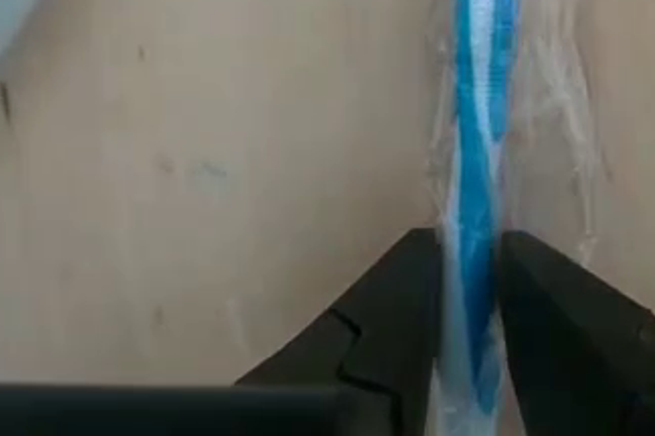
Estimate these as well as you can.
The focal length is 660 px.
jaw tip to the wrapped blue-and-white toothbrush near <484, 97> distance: 32 millimeters.
